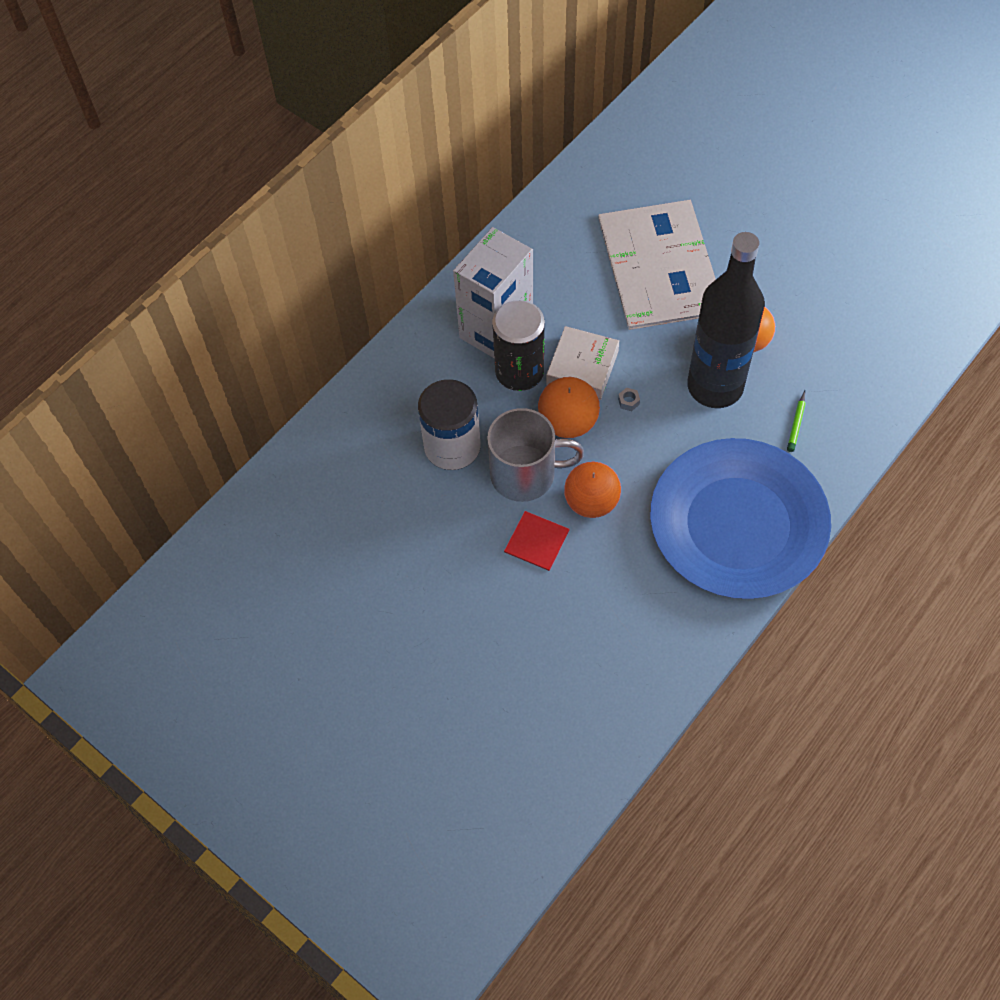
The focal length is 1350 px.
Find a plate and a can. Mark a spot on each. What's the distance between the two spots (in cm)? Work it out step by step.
Plate: pixel (740, 518), depth: about 170.7 cm
Can: pixel (449, 424), depth: about 165.9 cm
Offset across the image: about 38.4 cm
Depth offset = 170.7 - 165.9 = 4.8 cm
Distance = sqrt(offset across the image^2 + depth offset^2) = sqrt(38.4^2 + 4.8^2) = 38.7 cm
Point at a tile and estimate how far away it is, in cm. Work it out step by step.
Position in the image: (537, 540)
Edges: (514, 531), (559, 550)
Size in pixels = sqrt((559 - 514)^2 + (550 - 531)^2) = 49 px
Physical size: about 6.2 cm
Distance = focal length * physical size / size in pixels = 1350 * 6.2 / 49 = 170.8 cm
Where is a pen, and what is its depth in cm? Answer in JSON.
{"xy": [796, 424], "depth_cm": 176.1}
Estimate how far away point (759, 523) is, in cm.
170.3
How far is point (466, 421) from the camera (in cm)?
166.3
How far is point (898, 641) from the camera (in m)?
2.452
